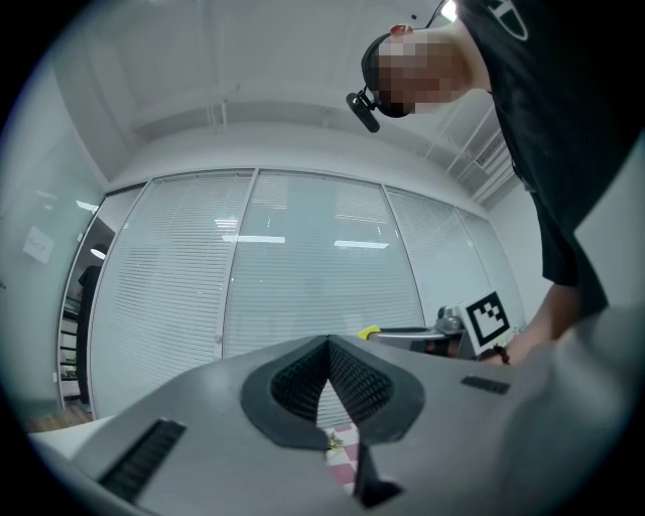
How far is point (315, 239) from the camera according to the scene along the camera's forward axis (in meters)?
0.889

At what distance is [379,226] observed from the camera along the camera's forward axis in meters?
1.035

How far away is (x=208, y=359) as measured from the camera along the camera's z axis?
1.693ft

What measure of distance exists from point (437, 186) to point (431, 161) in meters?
0.772

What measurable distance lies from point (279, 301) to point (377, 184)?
4.078 feet

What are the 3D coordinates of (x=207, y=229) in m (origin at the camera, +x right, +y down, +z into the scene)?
(-0.720, -0.183, 0.790)

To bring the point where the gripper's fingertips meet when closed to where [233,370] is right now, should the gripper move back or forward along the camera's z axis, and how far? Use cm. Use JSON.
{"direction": "back", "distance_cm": 4.8}

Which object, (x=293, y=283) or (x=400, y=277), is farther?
(x=400, y=277)

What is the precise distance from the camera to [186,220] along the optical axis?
2.573ft

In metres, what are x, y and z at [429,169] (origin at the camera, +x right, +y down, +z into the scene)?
(1.511, -1.281, 1.732)

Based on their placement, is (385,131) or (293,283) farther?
(385,131)

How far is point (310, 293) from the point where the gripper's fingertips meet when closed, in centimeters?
65.5

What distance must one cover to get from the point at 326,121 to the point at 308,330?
229.0cm

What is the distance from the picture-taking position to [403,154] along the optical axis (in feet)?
5.659

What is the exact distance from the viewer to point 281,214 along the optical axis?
0.923 meters

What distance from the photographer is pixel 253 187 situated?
0.980 meters

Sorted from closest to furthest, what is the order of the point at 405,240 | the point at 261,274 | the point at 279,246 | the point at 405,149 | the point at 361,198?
the point at 261,274 → the point at 279,246 → the point at 405,240 → the point at 361,198 → the point at 405,149

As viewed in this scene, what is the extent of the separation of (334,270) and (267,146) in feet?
4.425

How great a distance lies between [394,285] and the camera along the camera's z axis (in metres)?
0.855

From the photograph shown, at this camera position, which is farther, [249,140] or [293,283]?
[249,140]

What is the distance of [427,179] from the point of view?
5.091 ft

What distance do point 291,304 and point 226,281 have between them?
353 mm

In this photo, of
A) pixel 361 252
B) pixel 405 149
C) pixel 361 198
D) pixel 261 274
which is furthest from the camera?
pixel 405 149

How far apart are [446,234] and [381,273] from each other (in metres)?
0.933

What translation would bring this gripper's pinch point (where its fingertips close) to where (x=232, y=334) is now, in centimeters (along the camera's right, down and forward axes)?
(-43.3, 29.4, 48.7)

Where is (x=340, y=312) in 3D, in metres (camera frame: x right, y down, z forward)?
(0.080, 0.271, 0.734)

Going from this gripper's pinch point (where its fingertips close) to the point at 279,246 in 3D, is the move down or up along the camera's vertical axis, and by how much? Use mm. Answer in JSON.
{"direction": "up", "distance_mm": 124}
